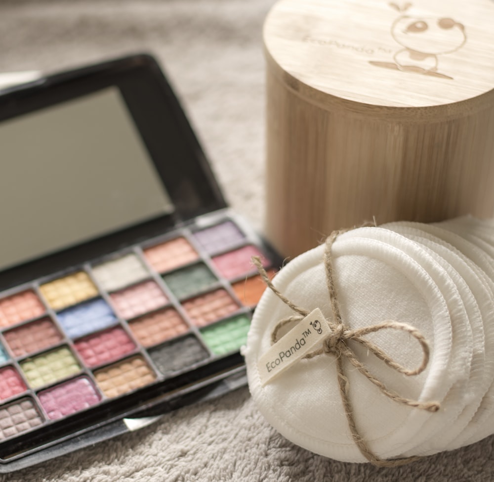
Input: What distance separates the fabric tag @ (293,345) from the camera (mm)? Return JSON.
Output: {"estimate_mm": 382}
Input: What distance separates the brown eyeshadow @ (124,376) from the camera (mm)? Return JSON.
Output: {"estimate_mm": 431}
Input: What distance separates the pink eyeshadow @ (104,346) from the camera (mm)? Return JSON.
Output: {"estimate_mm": 443}
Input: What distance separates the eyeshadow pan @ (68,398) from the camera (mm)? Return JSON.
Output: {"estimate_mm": 423}
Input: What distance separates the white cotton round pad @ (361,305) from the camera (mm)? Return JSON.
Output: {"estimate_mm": 382}
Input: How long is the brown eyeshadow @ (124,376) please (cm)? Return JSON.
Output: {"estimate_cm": 2.2}
